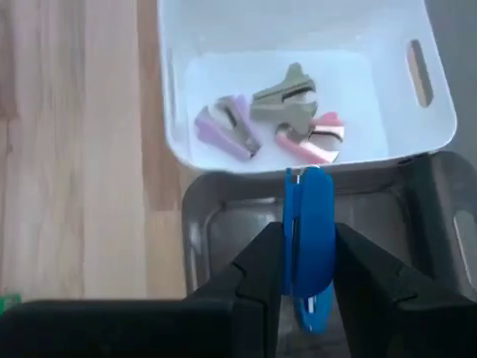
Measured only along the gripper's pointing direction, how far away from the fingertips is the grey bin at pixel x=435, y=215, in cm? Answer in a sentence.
To be level with the grey bin at pixel x=435, y=215, the gripper must still advance 14.4 centimeters.
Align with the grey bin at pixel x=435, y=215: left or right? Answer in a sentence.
The side of the gripper that the grey bin at pixel x=435, y=215 is on is the right.
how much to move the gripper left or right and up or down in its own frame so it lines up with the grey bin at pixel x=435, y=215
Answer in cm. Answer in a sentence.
The in-plane displacement from the gripper axis to the grey bin at pixel x=435, y=215 amounts to 12.0 centimeters right and 6.5 centimeters down.
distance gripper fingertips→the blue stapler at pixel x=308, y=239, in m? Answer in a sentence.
The gap between the jaw tips and the blue stapler at pixel x=308, y=239 is about 0.015 meters.
